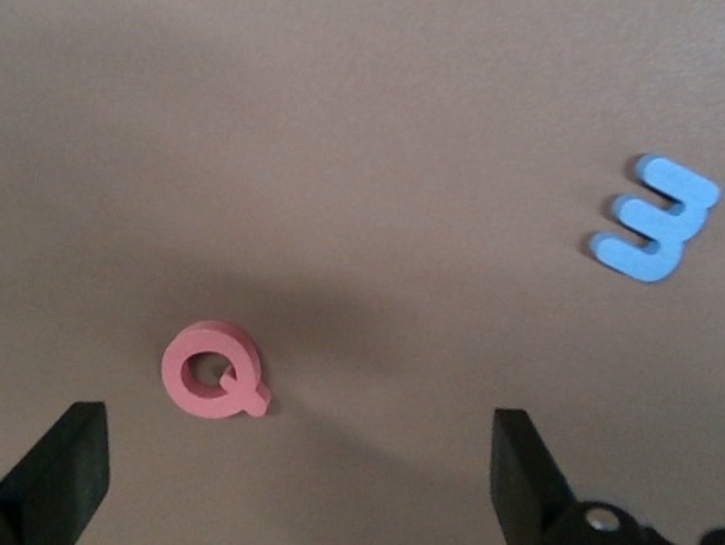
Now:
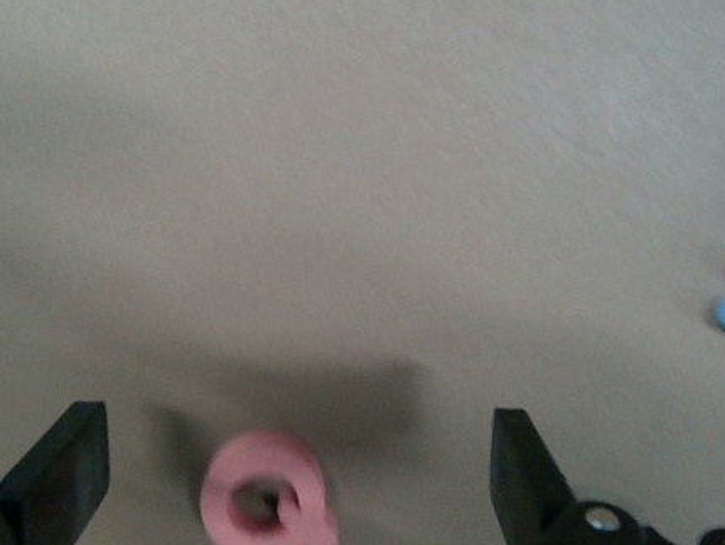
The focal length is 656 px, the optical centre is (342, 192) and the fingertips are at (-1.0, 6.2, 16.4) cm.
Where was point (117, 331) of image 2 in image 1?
[100, 235]
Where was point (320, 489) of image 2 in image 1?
[251, 366]
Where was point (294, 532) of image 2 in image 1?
[232, 396]
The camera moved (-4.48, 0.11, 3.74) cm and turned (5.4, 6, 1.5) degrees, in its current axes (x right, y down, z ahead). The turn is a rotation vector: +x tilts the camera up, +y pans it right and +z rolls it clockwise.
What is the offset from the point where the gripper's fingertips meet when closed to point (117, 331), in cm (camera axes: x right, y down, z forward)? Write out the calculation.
In image 1: (100, 235)
Lens distortion: small
Without the rotation = (100, 235) rotated by (-5.4, -6, -1.5) degrees = (17, 309)
Shift in x = 17 − 117 = -100 px
Pixels from centre = 17 − 342 = -325 px
Depth = (focal length × move right − pixels from centre × move ahead) / shift = (656 × (-4.48) − (-325) × 3.74) / (-100) = (-2938.88 − (-1215.5)) / (-100) = -1723.38 / (-100) = 17.2 cm
Right of the camera = (x − centre x) × depth / focal length = (117 − 342) × 17.2 / 656 = -5.9 cm
Down from the camera = (y − centre y) × depth / focal length = (331 − 192) × 17.2 / 656 = 3.6 cm
From the fingertips = (right, down, depth) − fingertips = (-5.9, 3.6, 17.2) − (-1.0, 6.2, 16.4) = (-4.9, -2.6, 0.8) cm
Between the fingers? no
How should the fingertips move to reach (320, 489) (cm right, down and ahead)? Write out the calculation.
In image 1: (251, 366)
Lens distortion: small
Without the rotation = (251, 366) rotated by (-5.4, -6, -1.5) degrees = (181, 442)
Shift in x = 181 − 320 = -139 px
Pixels from centre = 181 − 342 = -161 px
Depth = (focal length × move right − pixels from centre × move ahead) / shift = (656 × (-4.48) − (-161) × 3.74) / (-139) = (-2938.88 − (-602.14)) / (-139) = -2336.74 / (-139) = 16.8 cm
Right of the camera = (x − centre x) × depth / focal length = (320 − 342) × 16.8 / 656 = -0.6 cm
Down from the camera = (y − centre y) × depth / focal length = (489 − 192) × 16.8 / 656 = 7.6 cm
From the fingertips = (right, down, depth) − fingertips = (-0.6, 7.6, 16.8) − (-1.0, 6.2, 16.4) = (0.4, 1.4, 0.4) cm
Between the fingers? maybe
